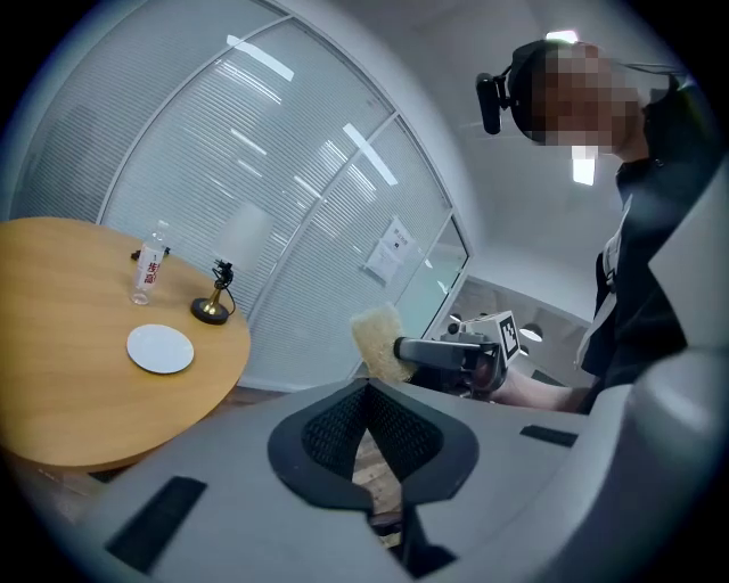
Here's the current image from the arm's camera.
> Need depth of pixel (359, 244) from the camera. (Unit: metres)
1.190 m
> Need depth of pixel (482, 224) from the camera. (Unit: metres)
2.001 m
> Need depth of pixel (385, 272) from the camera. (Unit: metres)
1.412 m
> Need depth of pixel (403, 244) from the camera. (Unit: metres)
1.408 m
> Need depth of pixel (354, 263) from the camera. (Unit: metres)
1.228 m
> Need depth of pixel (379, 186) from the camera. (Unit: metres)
1.108 m
